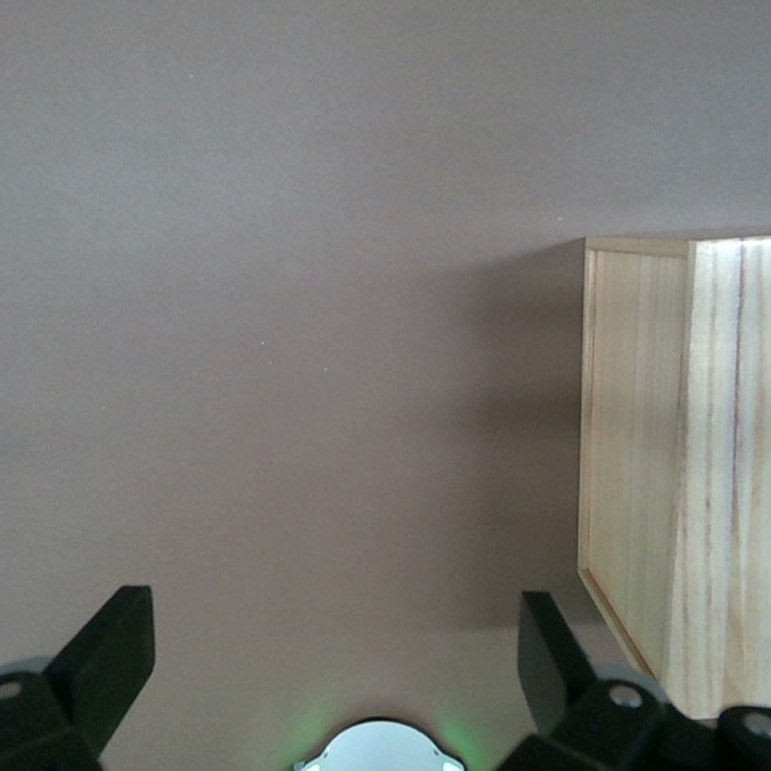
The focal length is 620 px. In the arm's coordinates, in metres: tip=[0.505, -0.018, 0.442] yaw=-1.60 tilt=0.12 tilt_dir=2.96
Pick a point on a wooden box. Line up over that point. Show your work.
Wooden box: at (733, 513)
Spot straight below the gripper: (373, 360)
Offset right in the image ~ 0.243 m
Offset up in the image ~ -0.074 m
Image right, in the arm's axes = (cos(yaw), sin(yaw)) = (cos(-1.60), sin(-1.60)) = (-0.029, -1.000)
Image up, in the arm's axes = (-sin(yaw), cos(yaw)) = (1.000, -0.029)
Move = offset right * image right + offset up * image up = 0.243 * (-0.029, -1.000) + (-0.074) * (1.000, -0.029) = (-0.081, -0.241) m
Target = tip + move = (0.505, -0.018) + (-0.081, -0.241) = (0.424, -0.259) m
Distance to move = sqrt((-0.081)**2 + (-0.241)**2) = 0.254 m
Lined up already (within 0.02 m)? 0.254 >= 0.02, so no
